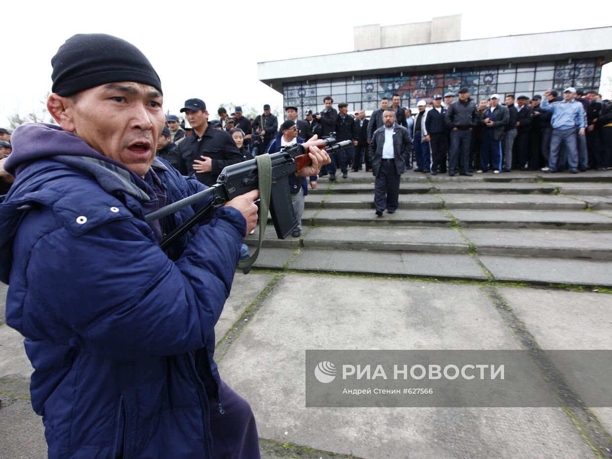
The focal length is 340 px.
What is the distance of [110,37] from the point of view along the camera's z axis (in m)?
1.00

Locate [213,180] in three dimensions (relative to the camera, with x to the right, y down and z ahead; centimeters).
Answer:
(-125, -66, 460)

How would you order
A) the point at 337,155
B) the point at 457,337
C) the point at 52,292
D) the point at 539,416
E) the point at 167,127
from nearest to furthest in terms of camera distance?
the point at 52,292 → the point at 539,416 → the point at 457,337 → the point at 167,127 → the point at 337,155

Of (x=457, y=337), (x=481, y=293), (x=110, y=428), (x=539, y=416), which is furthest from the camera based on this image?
(x=481, y=293)

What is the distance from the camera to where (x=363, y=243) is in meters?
5.29

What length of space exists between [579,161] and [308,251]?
768cm

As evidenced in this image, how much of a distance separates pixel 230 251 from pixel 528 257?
16.2 ft

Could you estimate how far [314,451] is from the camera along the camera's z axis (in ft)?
6.35

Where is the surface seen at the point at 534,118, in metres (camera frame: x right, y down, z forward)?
(5.84, -2.83, 8.74)

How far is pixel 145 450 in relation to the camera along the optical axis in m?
1.03

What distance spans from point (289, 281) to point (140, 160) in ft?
11.3

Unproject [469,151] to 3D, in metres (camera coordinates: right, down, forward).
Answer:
(4.06, -1.94, 8.51)

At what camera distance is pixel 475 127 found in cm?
902

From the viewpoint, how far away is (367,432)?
2.06 meters

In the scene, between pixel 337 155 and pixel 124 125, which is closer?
pixel 124 125

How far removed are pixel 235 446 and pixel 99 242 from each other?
3.42 feet

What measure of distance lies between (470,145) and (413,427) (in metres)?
8.28

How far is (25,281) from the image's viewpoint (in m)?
0.84

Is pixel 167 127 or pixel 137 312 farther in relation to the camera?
pixel 167 127

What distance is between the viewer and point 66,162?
0.88 meters

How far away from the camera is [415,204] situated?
6.92 m

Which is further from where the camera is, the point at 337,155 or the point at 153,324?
the point at 337,155

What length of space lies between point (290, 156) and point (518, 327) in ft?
8.63
